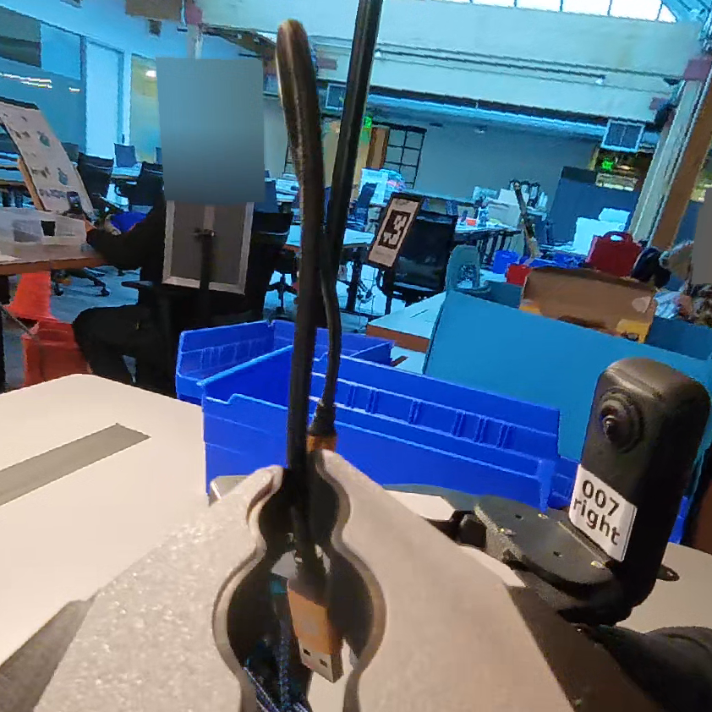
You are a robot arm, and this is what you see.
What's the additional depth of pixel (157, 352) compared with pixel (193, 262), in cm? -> 35 cm.
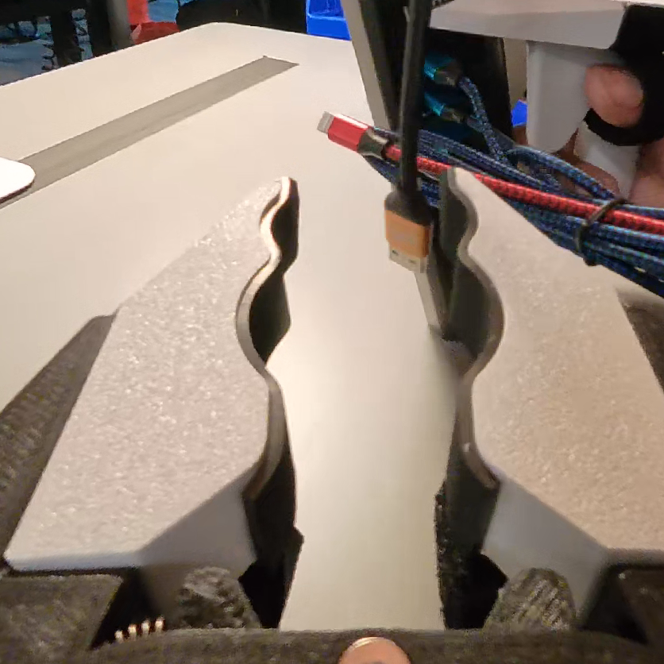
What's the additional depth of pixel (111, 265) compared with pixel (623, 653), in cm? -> 29 cm.
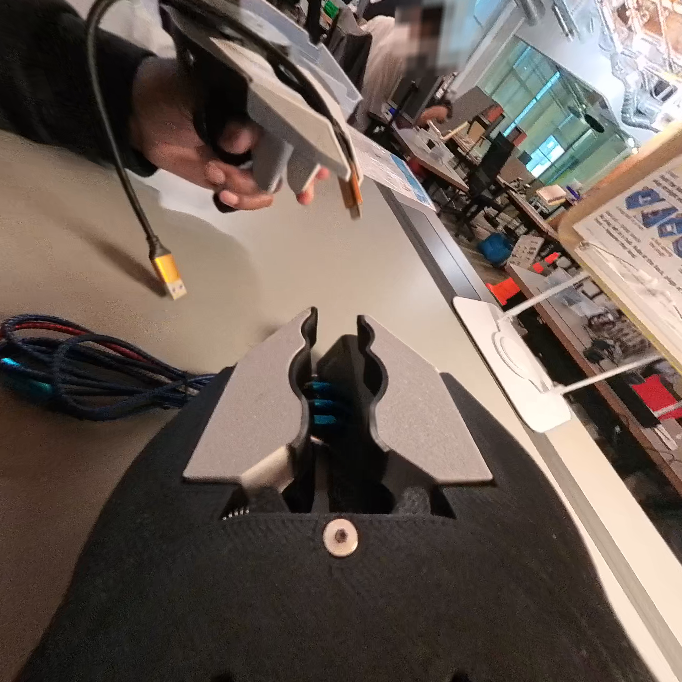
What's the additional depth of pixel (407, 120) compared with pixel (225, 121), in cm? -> 173 cm.
